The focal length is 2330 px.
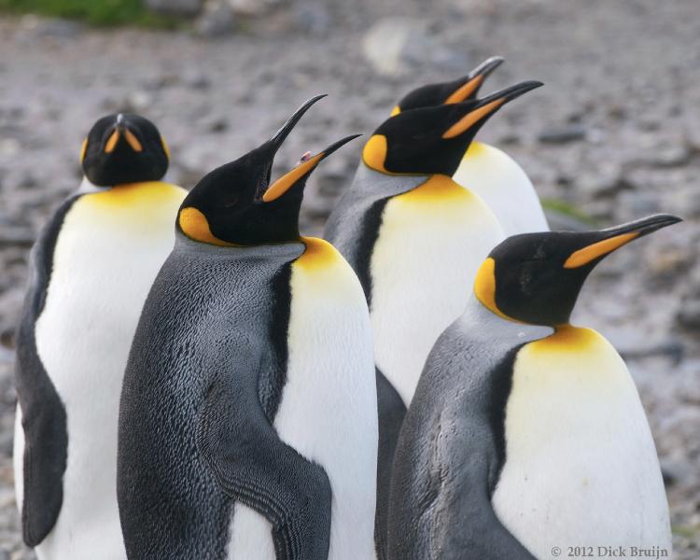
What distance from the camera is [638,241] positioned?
1291 centimetres

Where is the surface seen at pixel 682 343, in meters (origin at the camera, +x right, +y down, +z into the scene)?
(1.54, 0.29, 10.77)

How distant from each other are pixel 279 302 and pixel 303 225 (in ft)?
27.3

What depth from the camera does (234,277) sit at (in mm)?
5230

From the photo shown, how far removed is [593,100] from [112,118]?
44.6 feet

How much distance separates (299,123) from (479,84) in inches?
421

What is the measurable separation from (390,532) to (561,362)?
62 cm

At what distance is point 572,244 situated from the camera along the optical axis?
5.22m

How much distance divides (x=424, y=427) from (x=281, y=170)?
1056 cm

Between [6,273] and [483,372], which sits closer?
[483,372]

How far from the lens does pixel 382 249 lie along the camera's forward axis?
679 centimetres

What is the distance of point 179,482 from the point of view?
502 centimetres

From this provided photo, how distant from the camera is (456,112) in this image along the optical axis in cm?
693

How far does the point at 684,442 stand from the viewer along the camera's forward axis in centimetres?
900

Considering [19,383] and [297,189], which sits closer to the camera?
[297,189]

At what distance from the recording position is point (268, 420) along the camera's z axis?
16.6 feet

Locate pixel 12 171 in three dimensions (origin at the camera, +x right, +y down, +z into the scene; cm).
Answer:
(-227, -73, 1566)

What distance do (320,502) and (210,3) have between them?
22.7m

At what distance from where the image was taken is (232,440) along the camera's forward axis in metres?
4.91

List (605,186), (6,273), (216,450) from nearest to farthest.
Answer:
(216,450) → (6,273) → (605,186)

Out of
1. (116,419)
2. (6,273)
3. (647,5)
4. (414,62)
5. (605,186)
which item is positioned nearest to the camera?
(116,419)

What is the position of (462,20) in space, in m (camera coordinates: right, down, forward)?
(1.41, -3.26, 29.22)

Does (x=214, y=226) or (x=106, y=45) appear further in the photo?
(x=106, y=45)
